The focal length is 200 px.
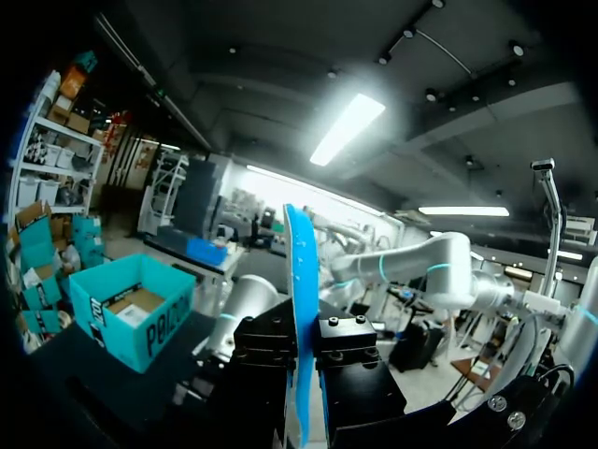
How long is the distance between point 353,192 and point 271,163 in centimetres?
211.1

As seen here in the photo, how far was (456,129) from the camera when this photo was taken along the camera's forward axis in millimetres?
1429

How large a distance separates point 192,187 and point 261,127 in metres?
2.588

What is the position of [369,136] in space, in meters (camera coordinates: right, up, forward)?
(0.999, 1.432, 2.674)

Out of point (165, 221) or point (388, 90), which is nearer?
point (388, 90)

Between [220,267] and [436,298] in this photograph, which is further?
[220,267]

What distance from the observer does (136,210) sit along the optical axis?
308.5 centimetres

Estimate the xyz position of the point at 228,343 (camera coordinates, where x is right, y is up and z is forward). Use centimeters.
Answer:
(-14.0, -21.0, 30.2)

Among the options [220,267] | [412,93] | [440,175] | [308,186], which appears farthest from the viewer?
[308,186]

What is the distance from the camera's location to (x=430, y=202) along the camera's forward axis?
404.4 cm

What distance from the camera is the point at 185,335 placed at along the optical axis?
1.652ft

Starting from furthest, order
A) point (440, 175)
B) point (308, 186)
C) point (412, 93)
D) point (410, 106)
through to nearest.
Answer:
point (308, 186) → point (440, 175) → point (410, 106) → point (412, 93)

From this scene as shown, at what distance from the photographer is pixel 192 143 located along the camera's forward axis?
12.918ft

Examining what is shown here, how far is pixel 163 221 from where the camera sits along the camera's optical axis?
334.3 centimetres

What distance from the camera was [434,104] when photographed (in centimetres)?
154.0

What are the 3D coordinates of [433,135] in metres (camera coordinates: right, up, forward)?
(1.493, 1.096, 1.743)

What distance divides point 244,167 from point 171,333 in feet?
15.171

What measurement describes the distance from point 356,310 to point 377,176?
9.692 ft

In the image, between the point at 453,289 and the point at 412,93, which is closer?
the point at 453,289

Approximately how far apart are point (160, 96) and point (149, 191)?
1.993 m

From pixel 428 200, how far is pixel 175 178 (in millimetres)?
5692

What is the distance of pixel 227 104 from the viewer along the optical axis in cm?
308.5

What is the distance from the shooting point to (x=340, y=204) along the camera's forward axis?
4.741m
